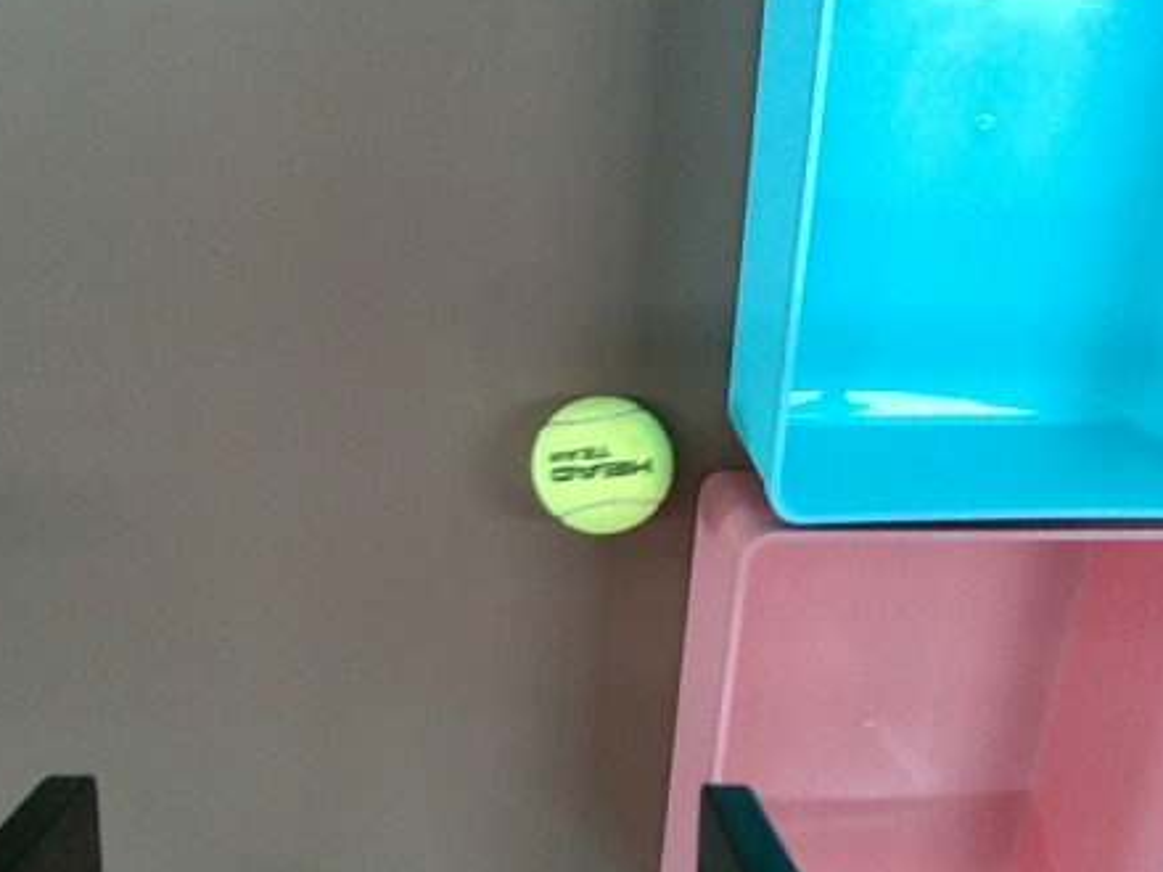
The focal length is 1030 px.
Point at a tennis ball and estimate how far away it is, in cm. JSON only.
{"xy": [601, 450], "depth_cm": 49.5}
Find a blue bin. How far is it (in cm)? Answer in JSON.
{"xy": [1029, 286], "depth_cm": 51.3}
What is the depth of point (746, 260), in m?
0.488
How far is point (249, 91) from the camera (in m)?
0.462
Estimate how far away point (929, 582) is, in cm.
56.3
